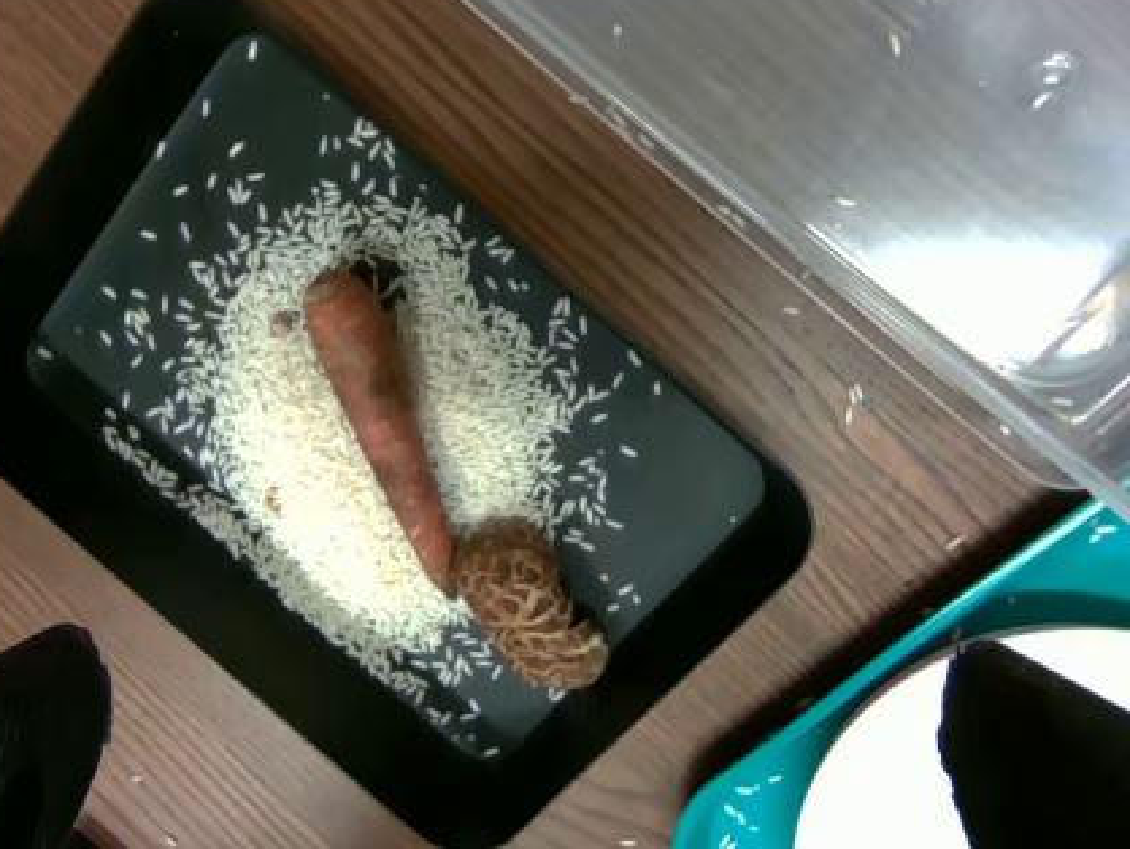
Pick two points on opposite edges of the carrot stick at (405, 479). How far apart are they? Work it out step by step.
Actual span ≈ 12.3 cm
Edge pixels: (329, 274), (448, 593)
Span in pixels = √((448 - 329)² + (593 - 274)²) = 340 px
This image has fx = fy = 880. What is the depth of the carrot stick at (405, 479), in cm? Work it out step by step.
Distance = focal length · actual span / span in pixels = 880 · 12.3 / 340 = 31.8 cm
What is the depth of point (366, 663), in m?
0.345
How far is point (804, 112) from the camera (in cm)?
28.2
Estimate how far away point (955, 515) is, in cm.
30.4
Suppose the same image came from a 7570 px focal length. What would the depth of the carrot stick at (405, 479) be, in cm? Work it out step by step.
Distance = focal length · actual span / span in pixels = 7570 · 12.3 / 340 = 273.9 cm
